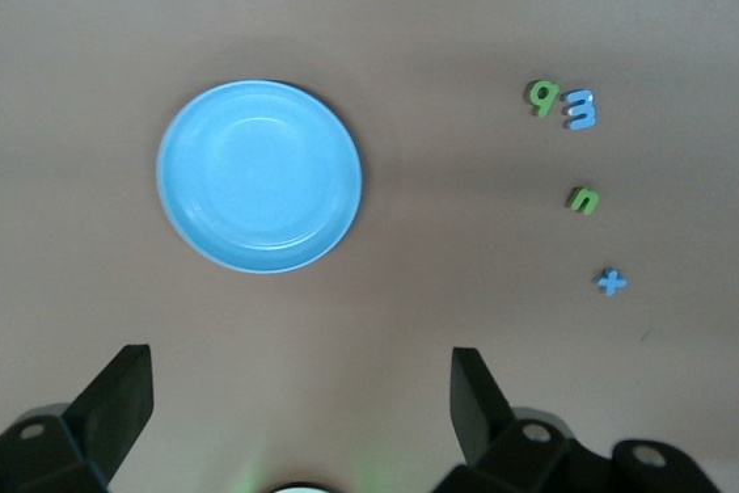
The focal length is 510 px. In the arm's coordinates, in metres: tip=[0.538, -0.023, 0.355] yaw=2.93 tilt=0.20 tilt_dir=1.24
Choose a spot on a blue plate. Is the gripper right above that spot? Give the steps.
Blue plate: at (257, 161)
Going straight down, the gripper lands at: (330, 146)
Offset right in the picture ~ -0.074 m
Offset up in the picture ~ -0.016 m
Picture right, in the arm's axes = (cos(yaw), sin(yaw)) = (cos(2.93), sin(2.93)) = (-0.978, 0.210)
Picture up, in the arm's axes = (-sin(yaw), cos(yaw)) = (-0.210, -0.978)
Move = offset right * picture right + offset up * picture up = -0.074 * (-0.978, 0.210) + (-0.016) * (-0.210, -0.978) = (0.076, 0.000) m
Goal = tip + move = (0.538, -0.023) + (0.076, 0.000) = (0.614, -0.023) m
Distance to move = sqrt(0.076**2 + 0.000**2) = 0.076 m
Lined up (within 0.02 m)? 0.076 >= 0.02, so no
